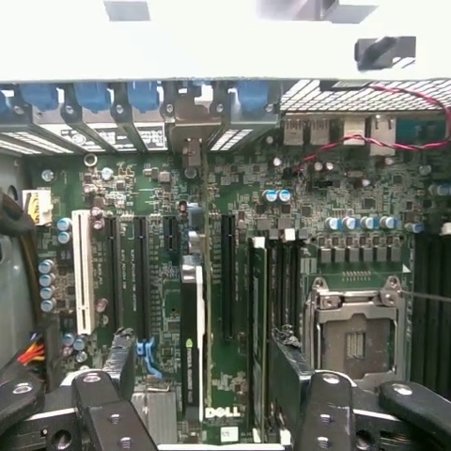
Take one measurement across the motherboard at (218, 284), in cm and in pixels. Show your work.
True size ~ 27.2 cm
Opposite edges: (43, 299), (414, 269)
Size in the image = sqrt((414 - 43)**2 + (299 - 269)**2) = 372 px
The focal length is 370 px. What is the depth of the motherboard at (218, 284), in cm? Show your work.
Depth = focal length * true size / size in the image = 370 * 27.2 / 372 = 27.1 cm
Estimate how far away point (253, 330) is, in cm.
26.6
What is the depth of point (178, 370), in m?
0.274
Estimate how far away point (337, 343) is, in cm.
27.3
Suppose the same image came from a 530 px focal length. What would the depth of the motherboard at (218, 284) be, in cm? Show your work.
Depth = focal length * true size / size in the image = 530 * 27.2 / 372 = 38.8 cm
